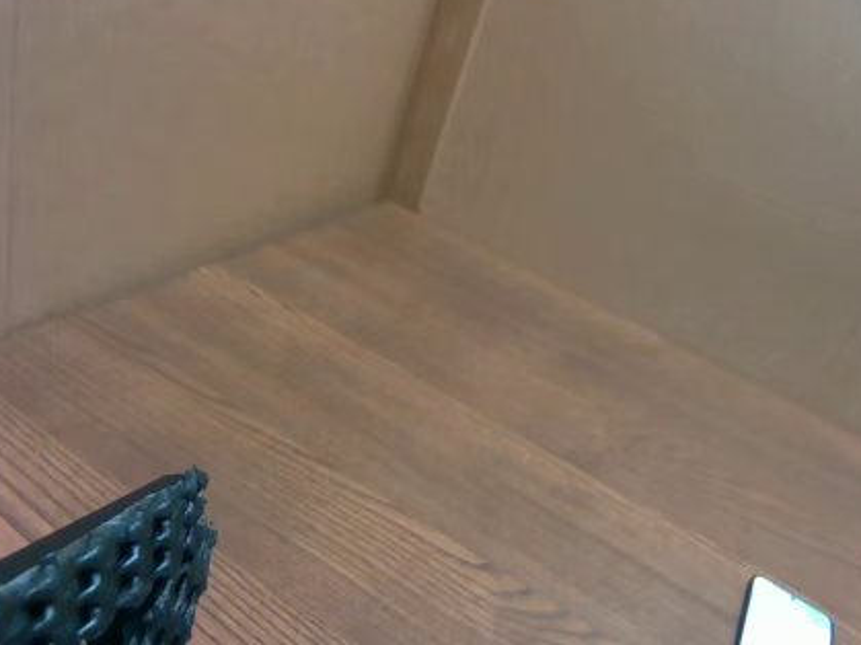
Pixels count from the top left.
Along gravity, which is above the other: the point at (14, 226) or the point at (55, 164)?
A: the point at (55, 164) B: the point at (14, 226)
A: the point at (55, 164)
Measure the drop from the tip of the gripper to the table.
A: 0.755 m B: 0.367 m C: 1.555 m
B: 0.367 m
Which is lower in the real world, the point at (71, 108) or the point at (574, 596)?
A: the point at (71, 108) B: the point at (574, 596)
B: the point at (574, 596)
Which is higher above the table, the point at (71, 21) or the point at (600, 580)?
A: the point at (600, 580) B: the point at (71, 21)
B: the point at (71, 21)
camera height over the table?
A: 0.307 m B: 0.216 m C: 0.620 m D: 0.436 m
D: 0.436 m
